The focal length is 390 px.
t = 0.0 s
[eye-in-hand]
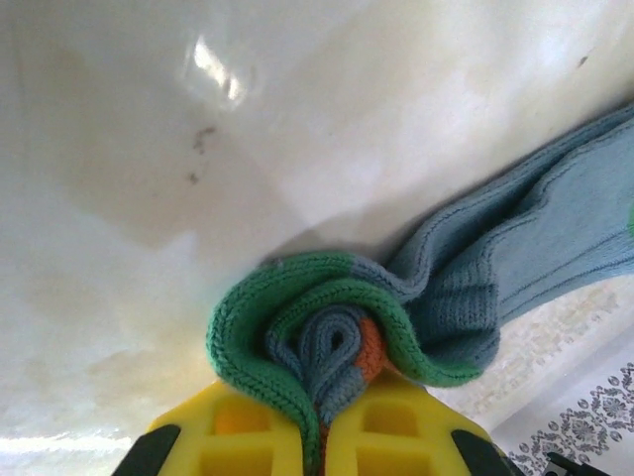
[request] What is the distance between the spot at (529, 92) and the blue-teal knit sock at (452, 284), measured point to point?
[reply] approx. 4.4 centimetres
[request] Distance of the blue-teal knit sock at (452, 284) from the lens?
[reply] approx. 9.2 centimetres
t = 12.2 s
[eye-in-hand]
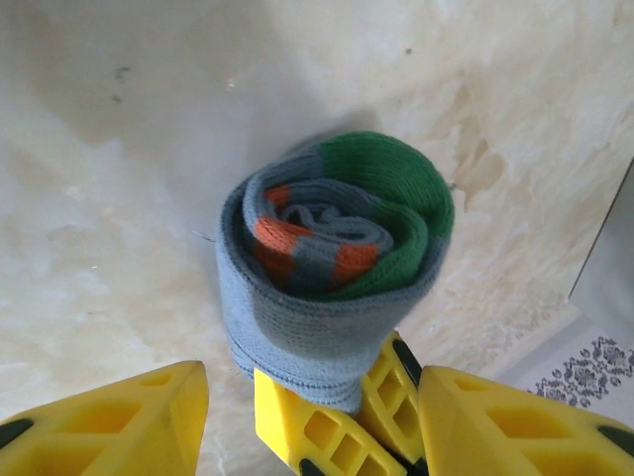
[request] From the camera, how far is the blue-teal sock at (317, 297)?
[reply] approx. 9.9 centimetres
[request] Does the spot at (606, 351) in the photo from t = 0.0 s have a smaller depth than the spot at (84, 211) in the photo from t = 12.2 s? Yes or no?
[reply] no
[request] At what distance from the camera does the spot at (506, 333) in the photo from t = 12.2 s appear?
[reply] approx. 45.3 centimetres
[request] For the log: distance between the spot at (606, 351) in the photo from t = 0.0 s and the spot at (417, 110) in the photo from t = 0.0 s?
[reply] approx. 77.6 centimetres
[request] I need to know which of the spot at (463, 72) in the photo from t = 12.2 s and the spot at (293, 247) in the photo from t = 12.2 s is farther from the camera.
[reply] the spot at (463, 72) in the photo from t = 12.2 s
